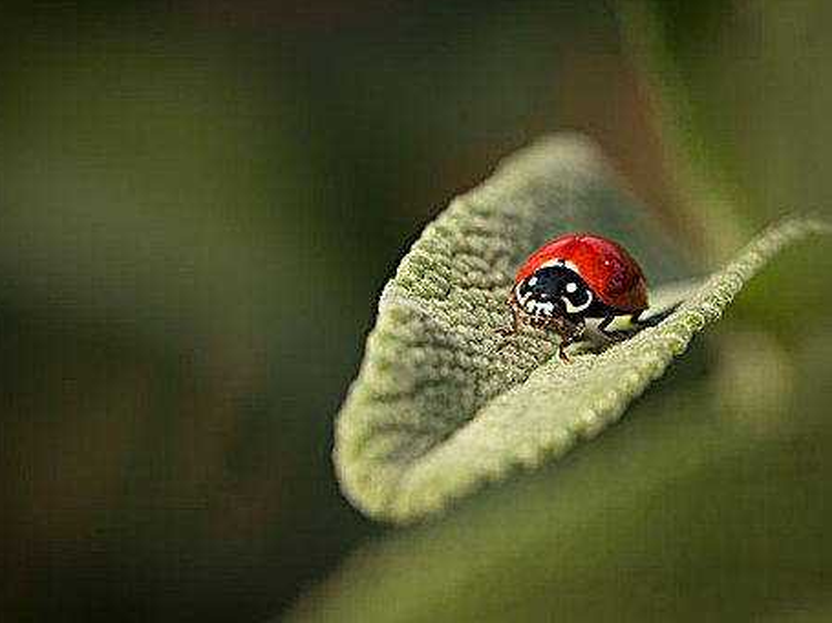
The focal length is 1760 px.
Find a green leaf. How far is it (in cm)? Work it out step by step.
Pixel: (481, 377)
Edge pixels: (342, 486), (821, 223)
Apparent size = √((821 − 342)² + (486 − 223)²) = 546 px
Real size ≈ 1.8 cm
Depth = focal length × real size / apparent size = 1760 × 1.8 / 546 = 5.8 cm
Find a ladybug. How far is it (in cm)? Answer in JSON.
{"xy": [578, 287], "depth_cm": 6.9}
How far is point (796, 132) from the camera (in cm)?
7.9
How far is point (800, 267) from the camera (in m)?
0.069
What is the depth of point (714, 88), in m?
0.078
